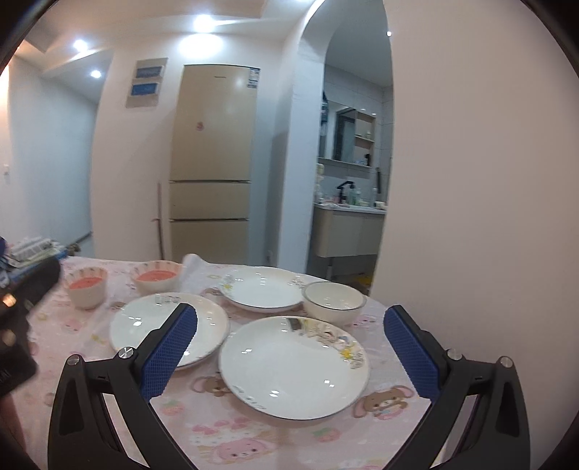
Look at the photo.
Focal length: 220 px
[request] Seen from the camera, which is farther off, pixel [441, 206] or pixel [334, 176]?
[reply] Between pixel [441, 206] and pixel [334, 176], the object deeper in the scene is pixel [334, 176].
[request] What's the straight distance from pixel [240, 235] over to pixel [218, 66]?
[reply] Taking depth into account, pixel [240, 235] and pixel [218, 66] are 1.16 m apart.
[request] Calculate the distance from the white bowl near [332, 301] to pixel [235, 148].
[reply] Measured in 3D, the distance from the white bowl near [332, 301] to pixel [235, 148] is 1.17 m.
